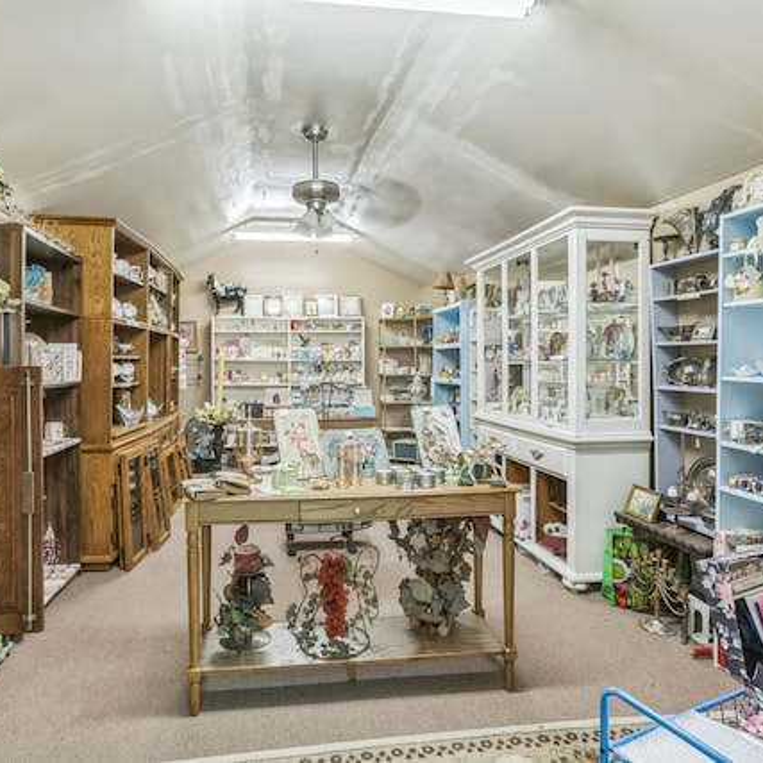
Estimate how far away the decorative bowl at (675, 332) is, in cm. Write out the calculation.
Edges: (657, 332), (693, 330)
True span ≈ 20.1 cm
Apparent span = √((693 - 657)² + (332 - 330)²) = 36 px
Focal length ≈ 570 px
Depth = focal length · true span / apparent span = 570 · 20.1 / 36 = 318.2 cm
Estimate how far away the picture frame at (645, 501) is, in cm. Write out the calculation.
Edges: (626, 498), (660, 510)
True span ≈ 20.0 cm
Apparent span = √((660 - 626)² + (510 - 498)²) = 36 px
Depth = focal length · true span / apparent span = 570 · 20.0 / 36 = 316.7 cm
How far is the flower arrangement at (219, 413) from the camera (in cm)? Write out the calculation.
Edges: (194, 414), (238, 414)
True span ≈ 33.0 cm
Apparent span = 238 - 194 = 44 px
Depth = focal length · true span / apparent span = 570 · 33.0 / 44 = 427.5 cm
